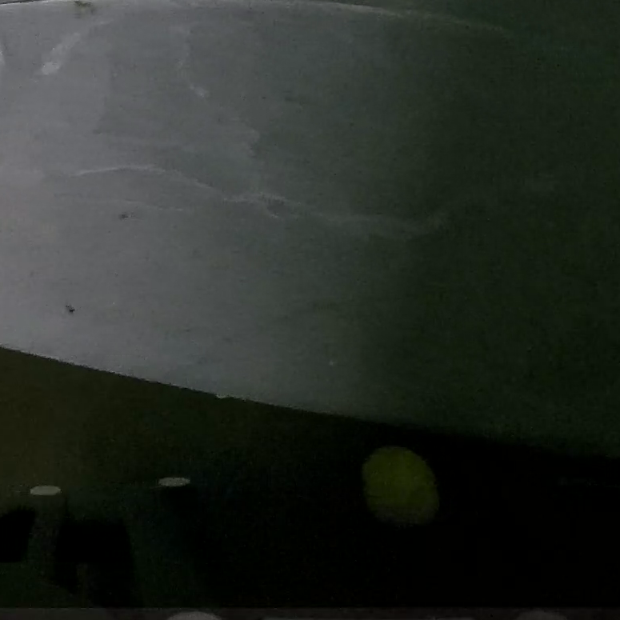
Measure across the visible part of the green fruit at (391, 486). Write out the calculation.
True span ~ 2.2 cm
Opposite edges: (364, 491), (435, 480)
Span in the image = sqrt((435 - 364)**2 + (491 - 480)**2) = 72 px
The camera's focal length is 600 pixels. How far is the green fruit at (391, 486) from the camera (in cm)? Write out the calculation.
Depth = focal length * true span / span in the image = 600 * 2.2 / 72 = 18.3 cm
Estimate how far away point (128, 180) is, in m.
0.163
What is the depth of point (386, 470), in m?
0.175
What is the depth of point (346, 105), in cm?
14.3
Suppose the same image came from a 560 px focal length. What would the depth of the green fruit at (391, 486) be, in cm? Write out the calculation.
Depth = focal length * true span / span in the image = 560 * 2.2 / 72 = 17.1 cm
